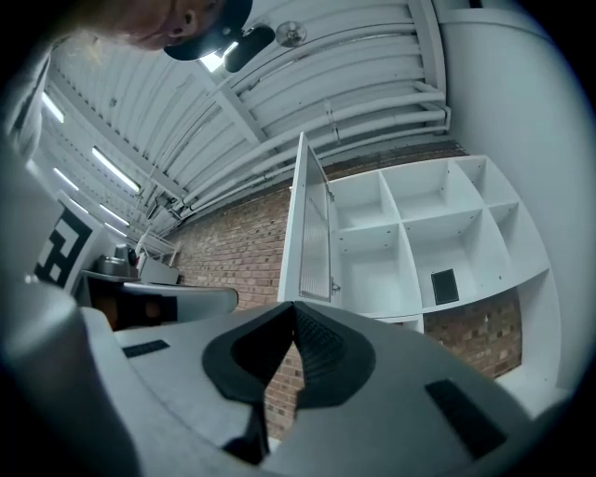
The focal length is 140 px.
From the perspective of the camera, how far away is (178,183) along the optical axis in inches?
78.82

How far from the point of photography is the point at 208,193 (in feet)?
6.77

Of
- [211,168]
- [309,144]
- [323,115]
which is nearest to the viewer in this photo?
[309,144]

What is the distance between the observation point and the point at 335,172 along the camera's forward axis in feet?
3.86

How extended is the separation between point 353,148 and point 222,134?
145.9 cm

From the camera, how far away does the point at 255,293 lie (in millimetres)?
945

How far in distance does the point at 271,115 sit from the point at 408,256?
5.338 ft

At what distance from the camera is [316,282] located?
0.34 meters

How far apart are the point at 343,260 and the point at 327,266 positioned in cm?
31.0

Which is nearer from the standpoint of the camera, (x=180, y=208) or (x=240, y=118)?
(x=240, y=118)

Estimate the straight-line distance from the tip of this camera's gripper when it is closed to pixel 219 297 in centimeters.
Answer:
6.9

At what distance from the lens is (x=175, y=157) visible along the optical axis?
5.051ft

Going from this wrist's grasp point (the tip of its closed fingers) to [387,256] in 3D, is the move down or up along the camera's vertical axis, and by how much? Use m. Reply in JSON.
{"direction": "down", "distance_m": 0.050}

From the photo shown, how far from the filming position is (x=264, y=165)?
1.29 meters

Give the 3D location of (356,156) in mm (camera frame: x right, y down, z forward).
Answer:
(544, -746, 1165)

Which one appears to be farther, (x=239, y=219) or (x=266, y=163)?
(x=239, y=219)

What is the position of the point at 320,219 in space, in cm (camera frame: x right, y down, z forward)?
(7.6, -5.4, 46.3)

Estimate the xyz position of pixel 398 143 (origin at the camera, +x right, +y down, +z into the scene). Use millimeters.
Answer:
(905, -839, 981)

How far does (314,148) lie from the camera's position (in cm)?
109.8

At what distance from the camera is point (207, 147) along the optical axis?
4.785 ft

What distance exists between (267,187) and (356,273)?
4.402ft

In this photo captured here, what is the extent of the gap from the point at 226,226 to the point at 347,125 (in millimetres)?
1635

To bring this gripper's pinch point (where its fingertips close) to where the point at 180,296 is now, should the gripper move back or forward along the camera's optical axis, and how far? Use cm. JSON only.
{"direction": "back", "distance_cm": 2.3}

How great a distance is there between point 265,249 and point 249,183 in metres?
0.85

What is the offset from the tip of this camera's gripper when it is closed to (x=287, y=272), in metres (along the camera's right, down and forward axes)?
(-0.011, 0.010, 0.129)

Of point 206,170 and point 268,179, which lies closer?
point 268,179

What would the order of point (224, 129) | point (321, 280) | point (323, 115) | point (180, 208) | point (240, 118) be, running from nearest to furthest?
point (321, 280), point (323, 115), point (240, 118), point (224, 129), point (180, 208)
